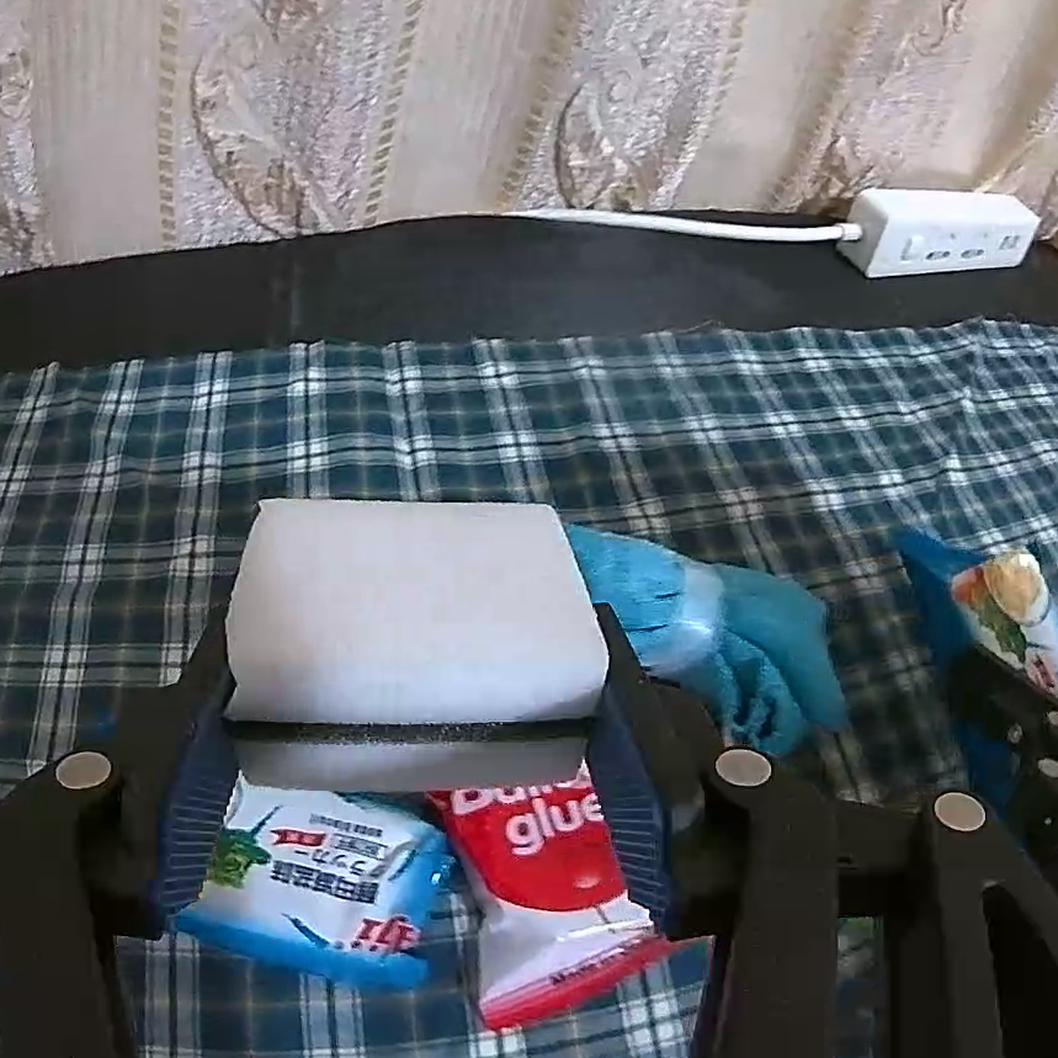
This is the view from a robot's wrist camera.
1. If a robot mixed up left and right and fetched what it thought was the left one of the blue cracker packet at x=310, y=897 and the red-and-white glue pouch in this image, which would it bring, the red-and-white glue pouch or the blue cracker packet at x=310, y=897?
The red-and-white glue pouch.
2. Going to the blue cracker packet at x=310, y=897 after the red-and-white glue pouch, would the gripper head left or right?
Left.
3. A curtain is raised over the photo from its bottom edge. Which of the white sponge block at x=409, y=620 or the blue cracker packet at x=310, y=897 gets covered first?
The blue cracker packet.
